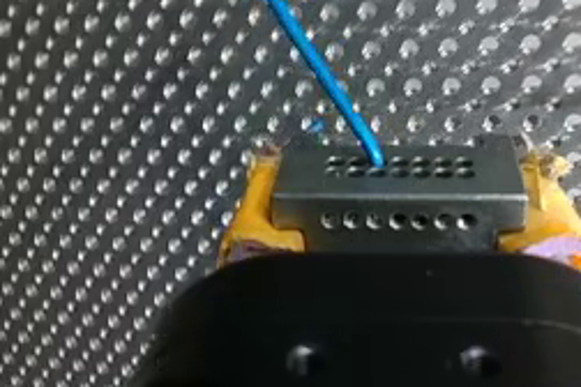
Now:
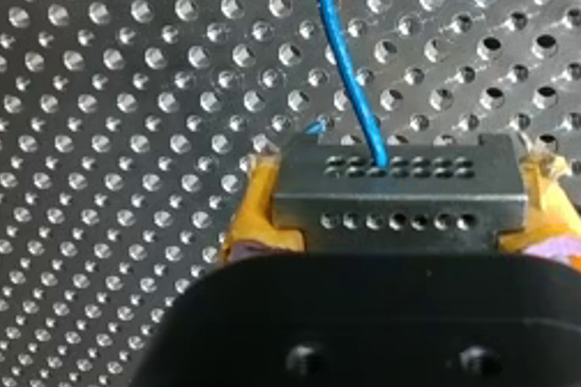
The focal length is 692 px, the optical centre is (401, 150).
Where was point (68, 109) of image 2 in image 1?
[145, 304]
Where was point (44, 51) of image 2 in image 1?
[134, 267]
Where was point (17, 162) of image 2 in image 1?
[103, 335]
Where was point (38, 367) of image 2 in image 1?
out of view
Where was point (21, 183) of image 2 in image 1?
[105, 349]
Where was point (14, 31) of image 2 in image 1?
[114, 253]
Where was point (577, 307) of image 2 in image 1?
on the gripper
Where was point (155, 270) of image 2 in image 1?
out of view
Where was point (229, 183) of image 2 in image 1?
hidden
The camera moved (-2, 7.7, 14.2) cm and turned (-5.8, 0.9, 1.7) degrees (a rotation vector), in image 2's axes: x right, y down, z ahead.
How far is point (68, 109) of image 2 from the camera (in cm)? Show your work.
Match in image 1: (145, 304)
Lens distortion: small
Corrected for the turn = (145, 304) rotated by (5.8, -0.9, -1.7) degrees = (141, 240)
Parallax in y = 240 - 109 = 131 px
Pixels from centre = 240 - 150 = 90 px
Depth = (focal length × move down - pixels from centre × move ahead) / parallax = (692 × 7.7 - 90 × 14.2) / 131 = (5328.4 - 1278) / 131 = 4050.4 / 131 = 30.9 cm
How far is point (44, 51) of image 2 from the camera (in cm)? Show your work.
Match in image 1: (134, 267)
Lens distortion: small
Corrected for the turn = (134, 267) rotated by (5.8, -0.9, -1.7) degrees = (127, 204)
Parallax in y = 204 - 51 = 153 px
Pixels from centre = 204 - 150 = 54 px
Depth = (focal length × move down - pixels from centre × move ahead) / parallax = (692 × 7.7 - 54 × 14.2) / 153 = (5328.4 - 766.8) / 153 = 4561.6 / 153 = 29.8 cm
